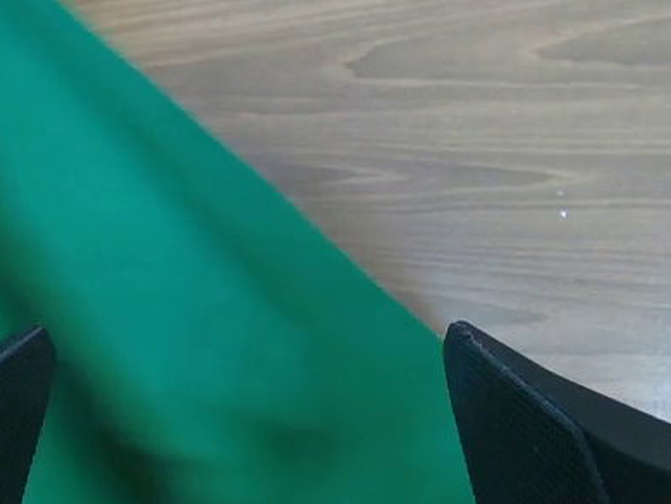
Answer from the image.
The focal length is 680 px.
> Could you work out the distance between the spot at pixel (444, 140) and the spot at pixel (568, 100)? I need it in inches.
The distance is about 2.6in.
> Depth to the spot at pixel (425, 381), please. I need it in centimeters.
Somewhere near 33.4cm.
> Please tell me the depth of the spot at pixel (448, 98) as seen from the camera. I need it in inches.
Around 15.2in.
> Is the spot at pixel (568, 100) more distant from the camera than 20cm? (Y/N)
Y
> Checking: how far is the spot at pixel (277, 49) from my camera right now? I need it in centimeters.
Somewhere near 43.5cm.
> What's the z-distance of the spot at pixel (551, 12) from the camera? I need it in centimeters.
Estimated at 37.9cm.
